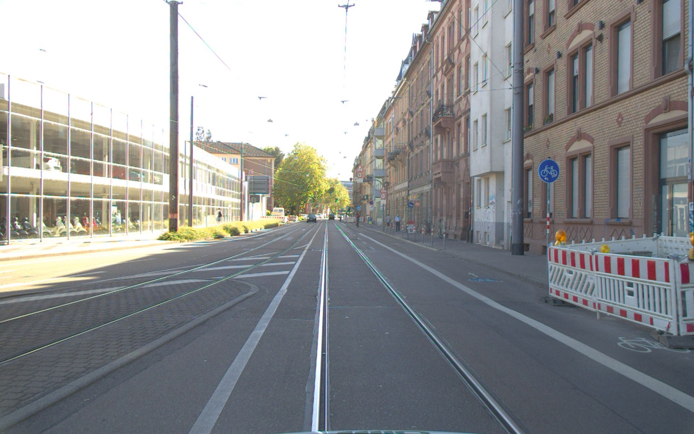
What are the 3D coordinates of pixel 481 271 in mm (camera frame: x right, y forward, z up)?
(3635, 16466, -1549)

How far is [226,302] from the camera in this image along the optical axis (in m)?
9.42

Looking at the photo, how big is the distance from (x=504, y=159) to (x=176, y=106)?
1799cm

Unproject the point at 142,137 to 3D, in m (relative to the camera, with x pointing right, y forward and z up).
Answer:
(-13.59, 37.78, 4.70)

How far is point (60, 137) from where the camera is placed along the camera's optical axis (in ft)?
115

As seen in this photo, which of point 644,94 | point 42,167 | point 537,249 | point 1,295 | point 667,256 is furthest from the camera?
point 42,167

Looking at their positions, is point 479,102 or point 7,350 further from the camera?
point 479,102

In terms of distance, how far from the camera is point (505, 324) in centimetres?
841

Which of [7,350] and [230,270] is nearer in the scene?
[7,350]

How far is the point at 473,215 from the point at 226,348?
88.5 feet

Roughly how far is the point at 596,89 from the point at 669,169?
423 cm

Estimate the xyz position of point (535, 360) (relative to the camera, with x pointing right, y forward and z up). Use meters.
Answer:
(1.99, 6.34, -1.52)

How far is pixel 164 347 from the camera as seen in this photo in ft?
21.4

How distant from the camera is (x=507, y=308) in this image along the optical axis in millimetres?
9772

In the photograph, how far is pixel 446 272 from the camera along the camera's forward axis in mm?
15908

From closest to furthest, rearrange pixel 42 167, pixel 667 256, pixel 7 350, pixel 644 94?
pixel 7 350 → pixel 667 256 → pixel 644 94 → pixel 42 167

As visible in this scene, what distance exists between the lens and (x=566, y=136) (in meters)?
19.9

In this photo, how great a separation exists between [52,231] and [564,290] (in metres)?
27.0

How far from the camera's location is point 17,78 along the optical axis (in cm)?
2598

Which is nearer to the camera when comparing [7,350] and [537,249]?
[7,350]

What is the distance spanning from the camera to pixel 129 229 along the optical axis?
118ft

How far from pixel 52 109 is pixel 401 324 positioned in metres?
26.1

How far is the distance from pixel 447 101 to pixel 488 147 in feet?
44.1
